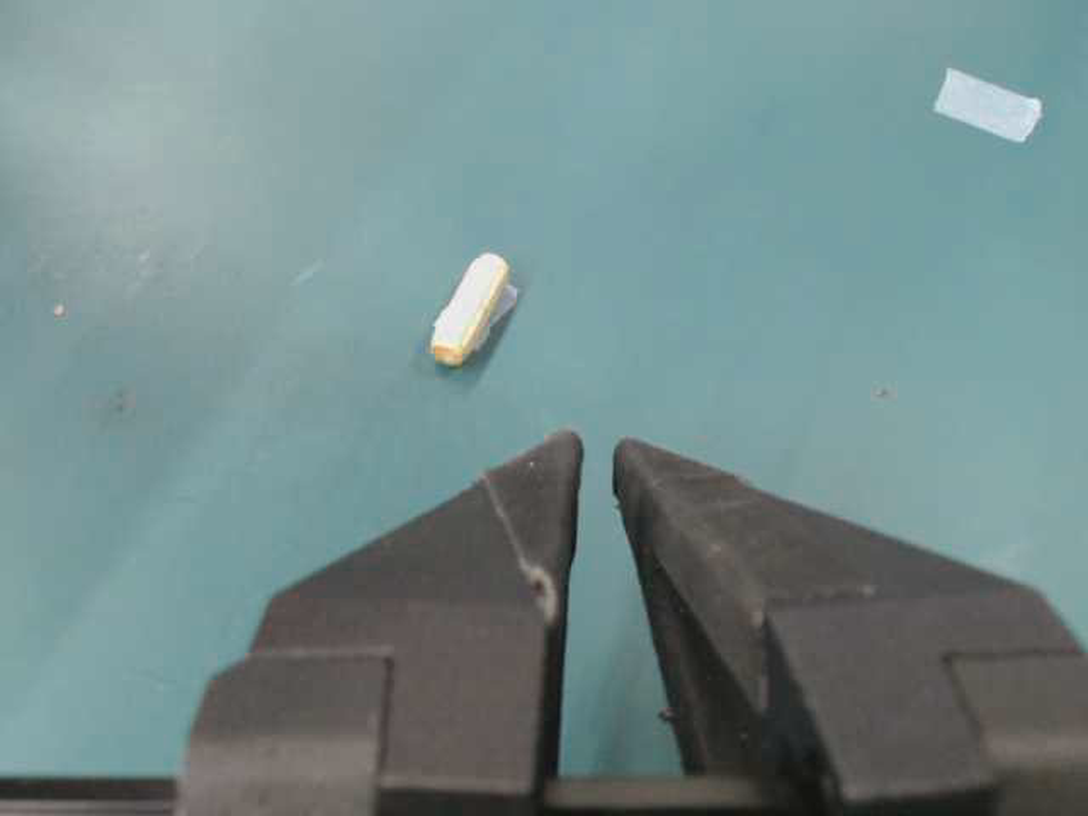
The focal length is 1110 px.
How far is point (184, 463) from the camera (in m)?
0.22
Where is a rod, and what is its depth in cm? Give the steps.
Location: (471, 306)
Edges: (451, 296), (493, 328)
Size in pixels = √((493 − 451)² + (328 − 296)²) = 53 px
Physical size ≈ 1.2 cm
Depth = focal length × physical size / size in pixels = 1110 × 1.2 / 53 = 25.1 cm
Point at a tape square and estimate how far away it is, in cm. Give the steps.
Location: (986, 102)
Edges: (939, 90), (1037, 125)
Size in pixels = √((1037 − 939)² + (125 − 90)²) = 104 px
Physical size ≈ 3.2 cm
Depth = focal length × physical size / size in pixels = 1110 × 3.2 / 104 = 34.2 cm
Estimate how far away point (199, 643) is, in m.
0.20
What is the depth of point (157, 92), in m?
0.27
